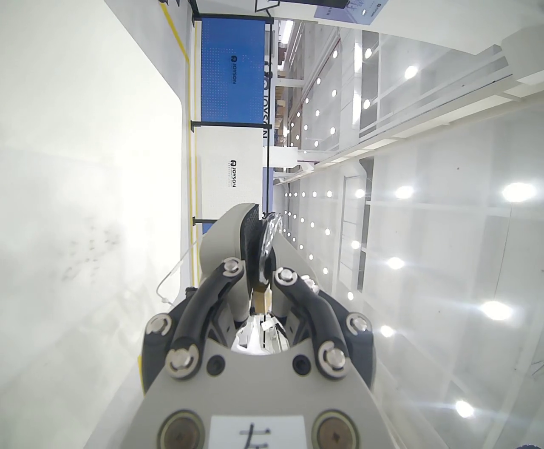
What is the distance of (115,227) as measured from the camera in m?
0.310

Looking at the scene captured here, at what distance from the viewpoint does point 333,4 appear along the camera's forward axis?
74.95 inches

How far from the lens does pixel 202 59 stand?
285.9cm

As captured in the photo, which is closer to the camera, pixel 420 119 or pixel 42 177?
pixel 42 177

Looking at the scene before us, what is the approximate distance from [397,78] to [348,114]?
1895mm

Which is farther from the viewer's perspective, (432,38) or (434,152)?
(434,152)

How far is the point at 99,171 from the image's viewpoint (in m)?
0.268

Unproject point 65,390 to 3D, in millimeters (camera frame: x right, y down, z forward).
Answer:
(-238, 199, 216)

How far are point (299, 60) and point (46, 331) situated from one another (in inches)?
458.43

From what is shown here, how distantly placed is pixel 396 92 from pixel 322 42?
436.8cm

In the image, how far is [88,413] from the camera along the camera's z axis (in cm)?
25.3

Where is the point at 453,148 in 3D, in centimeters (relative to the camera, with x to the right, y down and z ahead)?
(462.8, -186.4, 470.5)

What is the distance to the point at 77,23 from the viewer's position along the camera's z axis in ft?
0.657

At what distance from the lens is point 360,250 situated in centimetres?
771.1

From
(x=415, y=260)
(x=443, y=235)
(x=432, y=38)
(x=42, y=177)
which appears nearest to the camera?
(x=42, y=177)

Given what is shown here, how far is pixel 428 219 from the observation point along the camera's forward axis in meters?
5.442

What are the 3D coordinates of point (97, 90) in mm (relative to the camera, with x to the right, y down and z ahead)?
(-220, -176, 250)

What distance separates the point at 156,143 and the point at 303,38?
36.886 feet

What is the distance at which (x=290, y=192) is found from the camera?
1063.4cm

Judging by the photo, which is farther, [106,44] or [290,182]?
[290,182]

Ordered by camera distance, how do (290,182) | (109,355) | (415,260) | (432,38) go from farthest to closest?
(290,182) > (415,260) > (432,38) > (109,355)

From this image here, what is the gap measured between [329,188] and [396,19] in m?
6.438

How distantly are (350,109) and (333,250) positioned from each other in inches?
217.46
